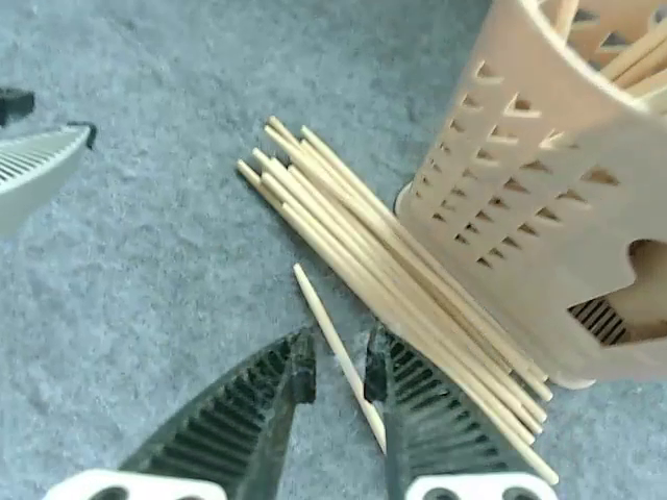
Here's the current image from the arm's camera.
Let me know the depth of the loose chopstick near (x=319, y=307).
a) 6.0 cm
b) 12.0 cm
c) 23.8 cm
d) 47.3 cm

c

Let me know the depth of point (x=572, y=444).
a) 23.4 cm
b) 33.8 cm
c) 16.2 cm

a

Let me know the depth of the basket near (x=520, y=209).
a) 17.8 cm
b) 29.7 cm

a

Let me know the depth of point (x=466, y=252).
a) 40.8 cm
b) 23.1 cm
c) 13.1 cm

b

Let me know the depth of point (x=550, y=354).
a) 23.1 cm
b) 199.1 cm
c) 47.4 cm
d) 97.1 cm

a

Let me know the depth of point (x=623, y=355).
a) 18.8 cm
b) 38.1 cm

a

